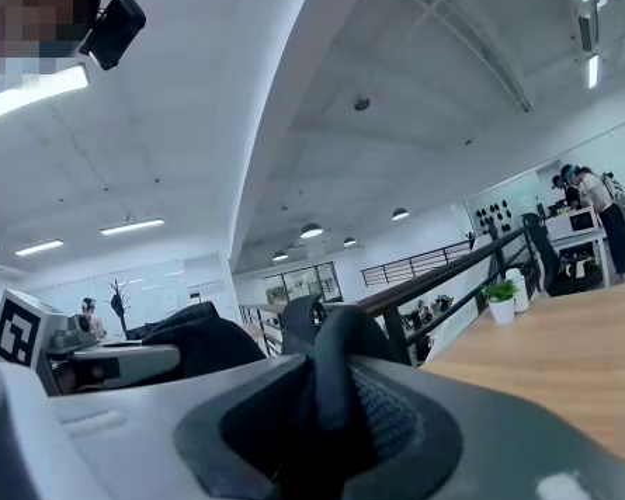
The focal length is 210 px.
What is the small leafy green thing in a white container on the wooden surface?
It's a small potted plant.
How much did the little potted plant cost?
Can't tell from the photo.
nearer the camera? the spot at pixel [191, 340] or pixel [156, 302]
the spot at pixel [191, 340]
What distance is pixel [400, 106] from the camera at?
10.6 ft
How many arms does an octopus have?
An octopus has eight arms.
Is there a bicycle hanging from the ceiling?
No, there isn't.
